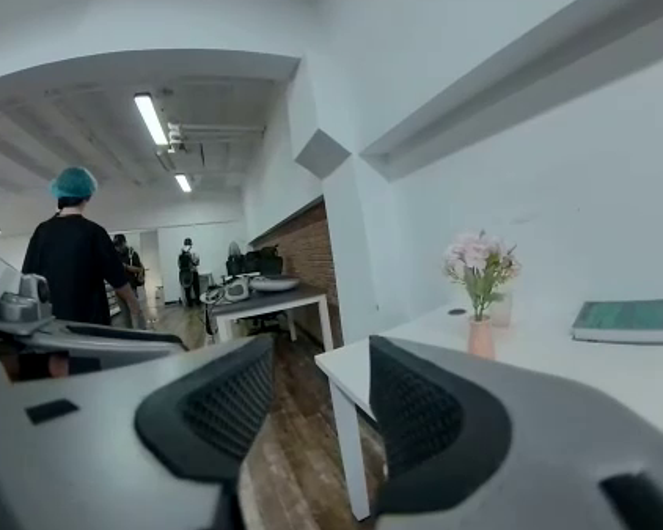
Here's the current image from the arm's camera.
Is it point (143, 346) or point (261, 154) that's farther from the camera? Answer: point (261, 154)
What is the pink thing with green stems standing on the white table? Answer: It is a bunch of flowers in a small vase.
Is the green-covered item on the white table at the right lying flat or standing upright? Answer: It is lying flat on the table.
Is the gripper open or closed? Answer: The gripper is open, with a gap between its two jaws.
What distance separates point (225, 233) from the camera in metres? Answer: 5.13 m
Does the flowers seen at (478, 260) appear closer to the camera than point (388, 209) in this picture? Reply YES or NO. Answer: YES
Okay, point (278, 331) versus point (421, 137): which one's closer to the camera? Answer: point (421, 137)
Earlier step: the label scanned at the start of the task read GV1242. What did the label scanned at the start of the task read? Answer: GV1242
